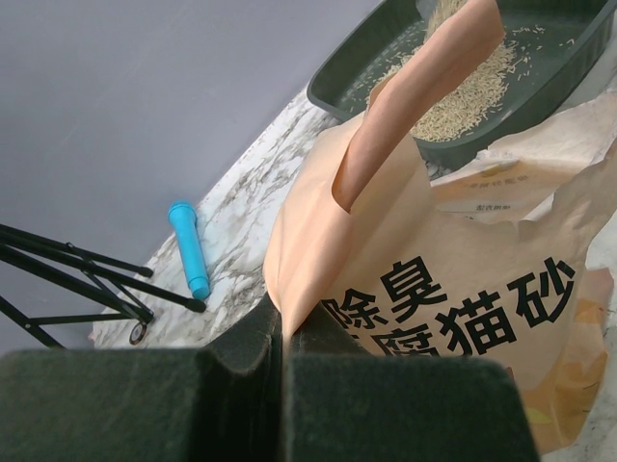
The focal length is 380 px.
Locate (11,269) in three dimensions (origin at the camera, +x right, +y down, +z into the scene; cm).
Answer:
(-52.1, 6.0, 64.7)

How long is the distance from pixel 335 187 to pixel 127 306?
569 mm

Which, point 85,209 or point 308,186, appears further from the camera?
point 85,209

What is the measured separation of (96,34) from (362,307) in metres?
0.625

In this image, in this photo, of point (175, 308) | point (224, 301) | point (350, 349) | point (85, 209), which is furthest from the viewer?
point (85, 209)

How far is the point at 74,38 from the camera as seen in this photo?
54.6cm

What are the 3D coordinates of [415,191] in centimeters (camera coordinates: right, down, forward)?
(3.9, -1.7, 14.2)

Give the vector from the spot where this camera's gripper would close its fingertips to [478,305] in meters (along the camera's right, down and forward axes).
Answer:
(0.075, 0.010, 0.004)

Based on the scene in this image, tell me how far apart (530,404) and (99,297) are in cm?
54.6

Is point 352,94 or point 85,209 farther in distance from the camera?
point 85,209

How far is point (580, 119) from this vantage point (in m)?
0.176

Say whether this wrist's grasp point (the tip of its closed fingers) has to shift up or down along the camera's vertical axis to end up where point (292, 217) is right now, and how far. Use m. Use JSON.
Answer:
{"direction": "up", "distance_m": 0.024}

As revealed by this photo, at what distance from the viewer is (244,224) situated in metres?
0.605

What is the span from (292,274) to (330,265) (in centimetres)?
1.1

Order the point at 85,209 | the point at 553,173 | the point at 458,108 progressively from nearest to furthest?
the point at 553,173
the point at 458,108
the point at 85,209

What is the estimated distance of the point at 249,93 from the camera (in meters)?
0.707

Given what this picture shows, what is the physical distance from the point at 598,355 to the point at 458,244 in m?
0.130

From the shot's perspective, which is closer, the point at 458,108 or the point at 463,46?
the point at 463,46

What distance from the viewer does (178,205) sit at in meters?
0.687

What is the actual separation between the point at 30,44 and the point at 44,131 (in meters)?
0.121

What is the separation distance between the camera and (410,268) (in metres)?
0.149

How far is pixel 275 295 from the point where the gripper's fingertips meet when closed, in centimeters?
4.3

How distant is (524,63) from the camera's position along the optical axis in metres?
0.431

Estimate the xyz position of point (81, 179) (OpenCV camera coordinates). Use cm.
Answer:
(-38.9, -9.5, 63.4)

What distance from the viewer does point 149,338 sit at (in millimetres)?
593

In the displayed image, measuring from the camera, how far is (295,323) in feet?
0.296

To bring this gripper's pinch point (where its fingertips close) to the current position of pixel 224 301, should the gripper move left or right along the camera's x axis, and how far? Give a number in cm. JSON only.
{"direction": "left", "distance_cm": 11.6}
